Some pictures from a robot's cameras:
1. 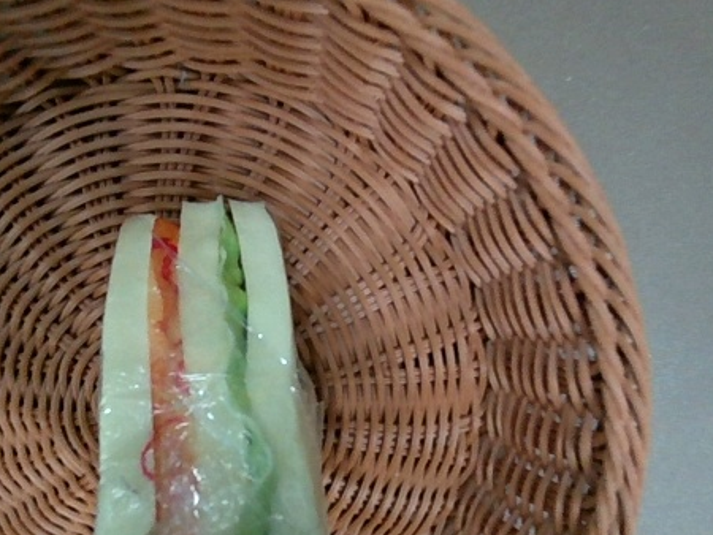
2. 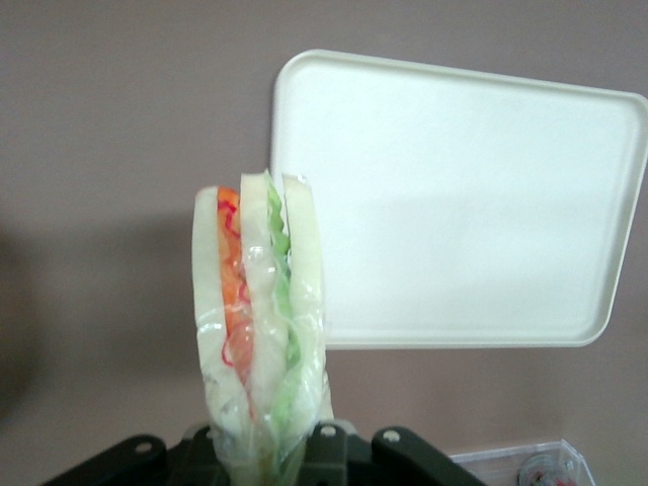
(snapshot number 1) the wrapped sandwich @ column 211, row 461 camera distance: 0.16 m
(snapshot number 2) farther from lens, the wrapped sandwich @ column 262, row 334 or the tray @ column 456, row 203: the tray
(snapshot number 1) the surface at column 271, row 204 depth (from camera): 0.21 m
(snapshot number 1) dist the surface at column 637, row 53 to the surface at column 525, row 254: 0.09 m
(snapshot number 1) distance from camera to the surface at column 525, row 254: 0.19 m
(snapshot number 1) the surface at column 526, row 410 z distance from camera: 0.20 m
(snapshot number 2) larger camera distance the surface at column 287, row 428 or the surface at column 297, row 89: the surface at column 297, row 89
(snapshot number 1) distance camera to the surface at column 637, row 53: 0.22 m
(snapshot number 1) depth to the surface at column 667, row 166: 0.22 m
